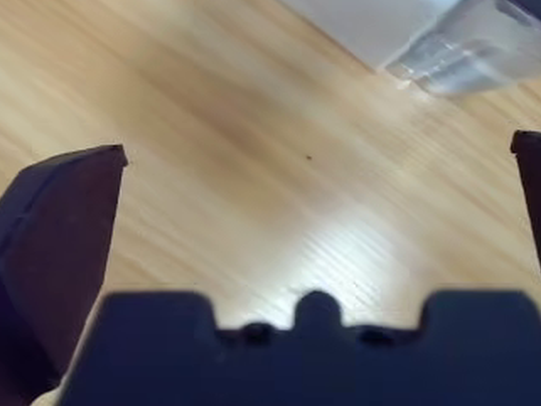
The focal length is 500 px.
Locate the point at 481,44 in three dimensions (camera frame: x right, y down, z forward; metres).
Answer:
(0.090, -0.068, 0.204)

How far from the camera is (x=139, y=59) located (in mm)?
330

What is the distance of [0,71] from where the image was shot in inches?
13.07

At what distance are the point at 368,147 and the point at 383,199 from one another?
0.037 meters

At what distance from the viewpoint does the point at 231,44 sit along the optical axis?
32.8cm

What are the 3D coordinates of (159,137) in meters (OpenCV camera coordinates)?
(-0.073, -0.043, 0.334)

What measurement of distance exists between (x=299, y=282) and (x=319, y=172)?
0.248 ft

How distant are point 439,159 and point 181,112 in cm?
17.6

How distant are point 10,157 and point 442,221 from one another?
0.943ft

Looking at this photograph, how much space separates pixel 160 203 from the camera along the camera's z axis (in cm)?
33.8

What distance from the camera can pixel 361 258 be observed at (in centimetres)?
34.0

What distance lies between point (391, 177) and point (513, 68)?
0.435 ft

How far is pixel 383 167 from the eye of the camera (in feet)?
1.095

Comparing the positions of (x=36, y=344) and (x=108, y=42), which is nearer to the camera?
(x=36, y=344)

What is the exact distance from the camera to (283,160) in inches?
13.17

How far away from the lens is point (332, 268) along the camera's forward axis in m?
0.340

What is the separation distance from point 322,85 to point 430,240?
0.129m

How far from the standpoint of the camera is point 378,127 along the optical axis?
1.087 ft

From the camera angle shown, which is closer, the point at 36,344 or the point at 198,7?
the point at 36,344

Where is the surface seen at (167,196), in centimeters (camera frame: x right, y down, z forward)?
(-6.7, -0.5, 33.8)

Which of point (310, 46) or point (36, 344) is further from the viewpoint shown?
point (310, 46)
